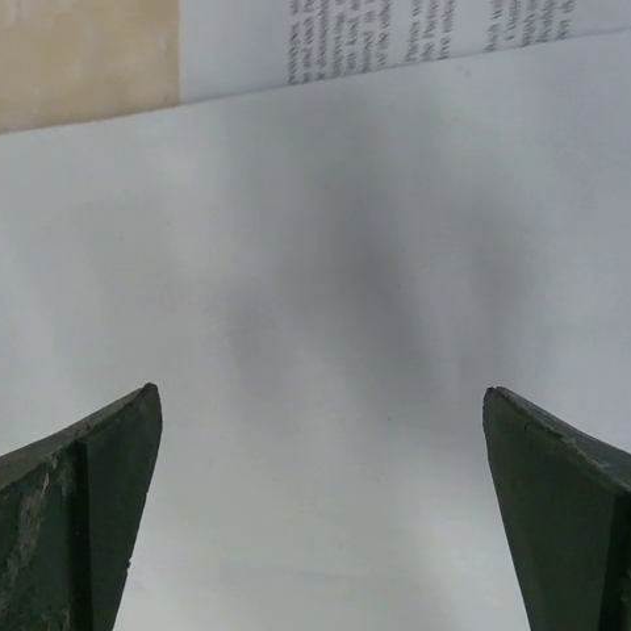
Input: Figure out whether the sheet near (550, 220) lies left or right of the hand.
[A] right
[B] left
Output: [A]
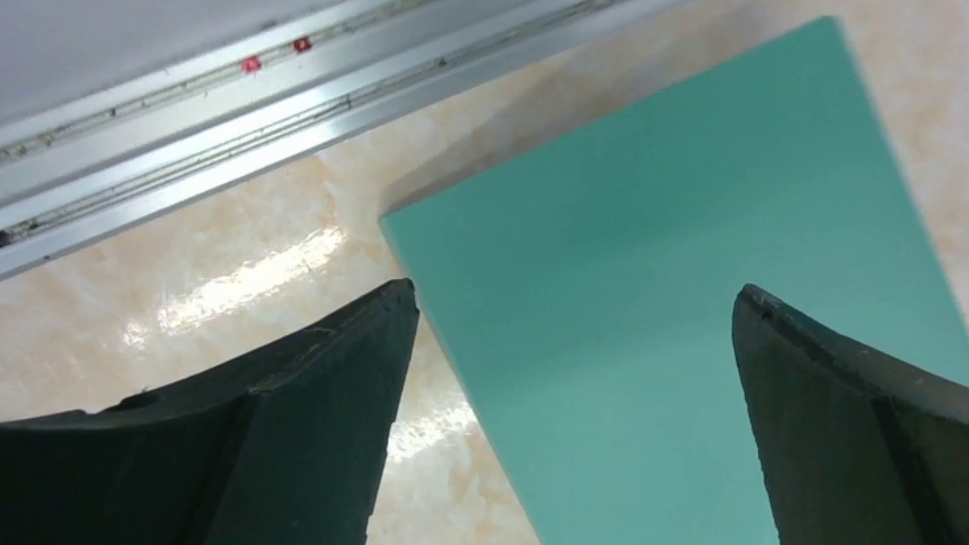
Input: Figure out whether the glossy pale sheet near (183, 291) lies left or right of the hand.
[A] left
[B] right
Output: [A]
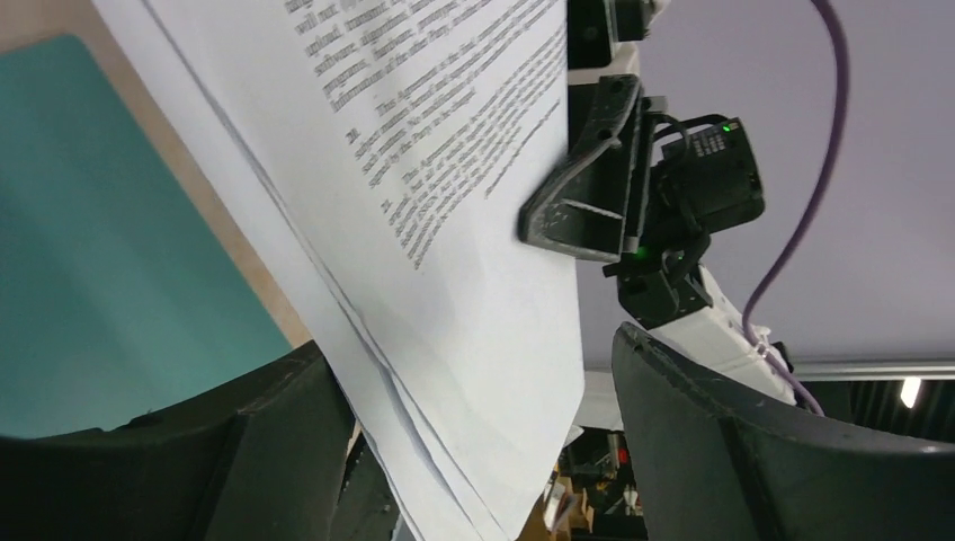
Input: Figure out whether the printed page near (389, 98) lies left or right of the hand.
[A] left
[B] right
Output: [A]
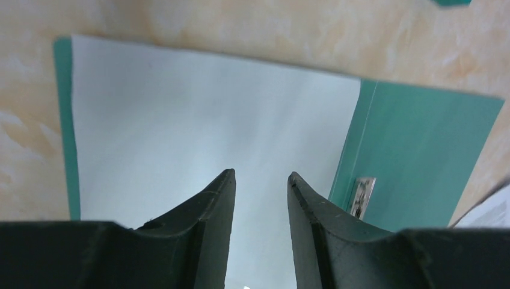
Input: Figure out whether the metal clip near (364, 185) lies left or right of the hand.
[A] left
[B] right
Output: [B]
